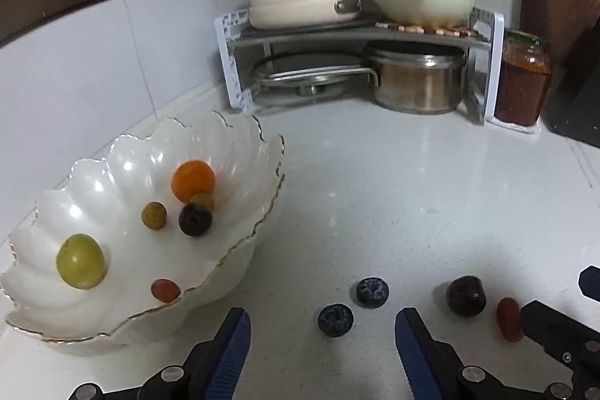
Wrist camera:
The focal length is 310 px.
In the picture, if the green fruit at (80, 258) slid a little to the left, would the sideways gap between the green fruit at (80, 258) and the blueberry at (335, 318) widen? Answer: yes
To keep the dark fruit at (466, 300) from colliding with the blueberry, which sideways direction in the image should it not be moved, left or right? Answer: left
